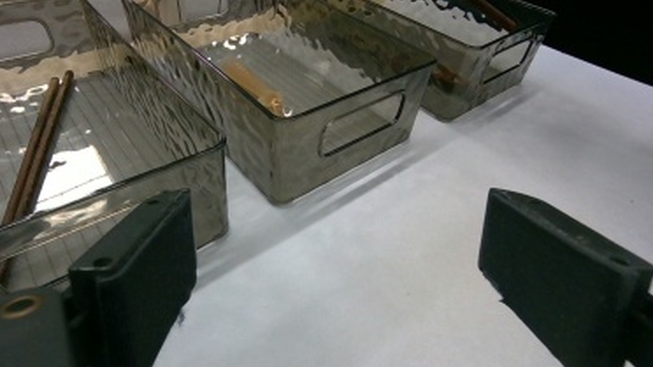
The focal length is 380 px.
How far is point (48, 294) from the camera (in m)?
0.064
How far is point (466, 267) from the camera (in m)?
0.247
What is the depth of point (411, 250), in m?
0.254
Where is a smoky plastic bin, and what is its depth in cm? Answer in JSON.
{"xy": [302, 81], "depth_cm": 40.2}
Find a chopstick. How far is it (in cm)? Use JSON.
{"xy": [30, 178], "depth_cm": 26.6}
